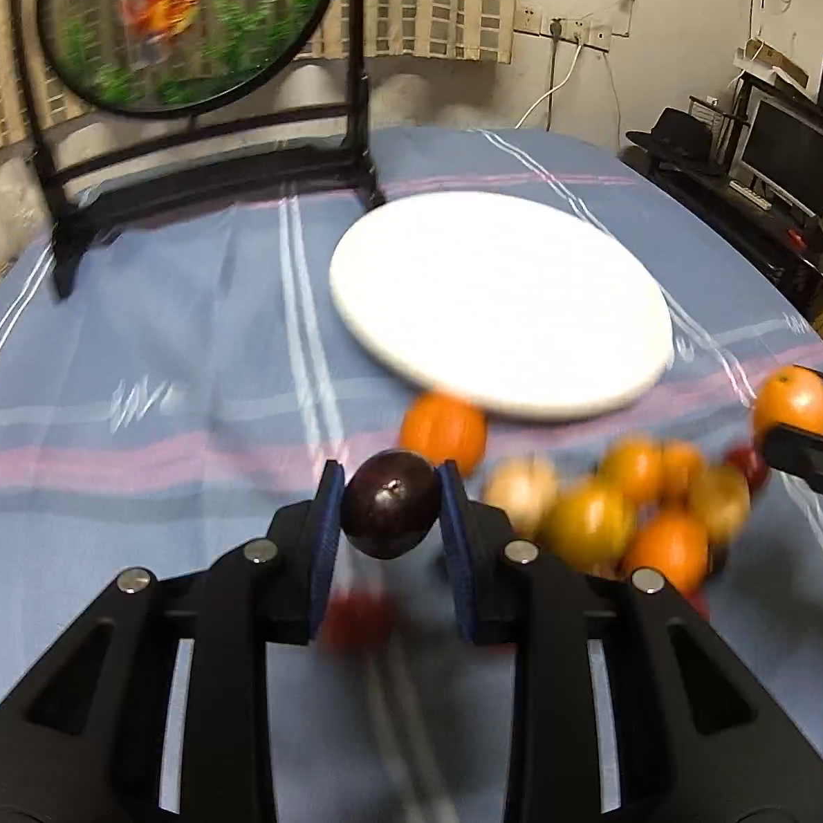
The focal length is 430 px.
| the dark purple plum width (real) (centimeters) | 2.5 |
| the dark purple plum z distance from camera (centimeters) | 10.2 |
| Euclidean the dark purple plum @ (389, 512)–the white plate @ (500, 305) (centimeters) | 23.7 |
